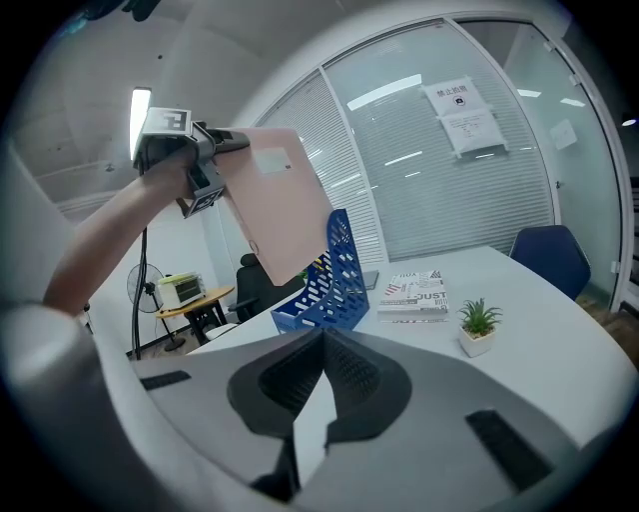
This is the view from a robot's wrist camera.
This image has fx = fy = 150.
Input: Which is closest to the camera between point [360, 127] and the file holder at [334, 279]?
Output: the file holder at [334, 279]
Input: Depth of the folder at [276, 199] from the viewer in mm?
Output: 275 mm
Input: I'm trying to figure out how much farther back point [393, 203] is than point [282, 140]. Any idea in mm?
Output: 489 mm
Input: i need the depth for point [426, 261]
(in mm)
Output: 667 mm
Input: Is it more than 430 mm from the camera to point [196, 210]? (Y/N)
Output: N
